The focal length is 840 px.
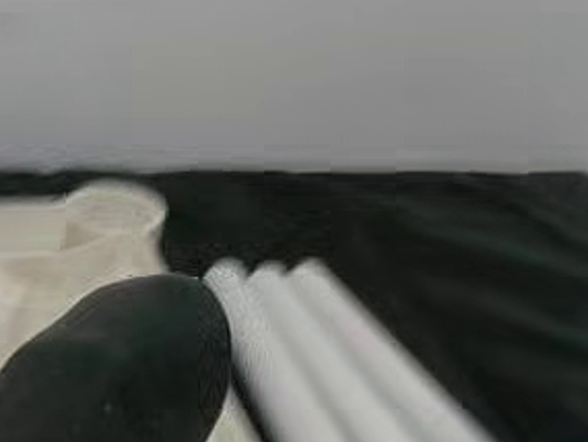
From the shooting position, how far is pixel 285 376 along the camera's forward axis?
0.450m

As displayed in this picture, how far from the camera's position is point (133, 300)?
0.295 ft

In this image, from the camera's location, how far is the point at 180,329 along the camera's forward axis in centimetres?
8.9

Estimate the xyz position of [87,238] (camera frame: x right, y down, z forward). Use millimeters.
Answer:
(-121, 11, 510)

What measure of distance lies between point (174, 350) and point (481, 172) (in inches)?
30.54

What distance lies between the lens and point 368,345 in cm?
48.2

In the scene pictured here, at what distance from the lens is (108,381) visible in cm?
7.2

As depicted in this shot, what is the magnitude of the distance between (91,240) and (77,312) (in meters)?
0.431

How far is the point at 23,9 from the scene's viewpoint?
0.567m

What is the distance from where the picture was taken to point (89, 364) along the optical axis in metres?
0.073

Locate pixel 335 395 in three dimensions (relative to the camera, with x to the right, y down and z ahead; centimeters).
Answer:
(2.3, 9.4, 44.2)

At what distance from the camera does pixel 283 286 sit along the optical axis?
529mm

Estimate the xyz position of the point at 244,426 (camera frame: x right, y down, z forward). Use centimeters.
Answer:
(-2.3, 10.2, 41.2)

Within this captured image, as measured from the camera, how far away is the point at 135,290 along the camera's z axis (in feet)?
0.312
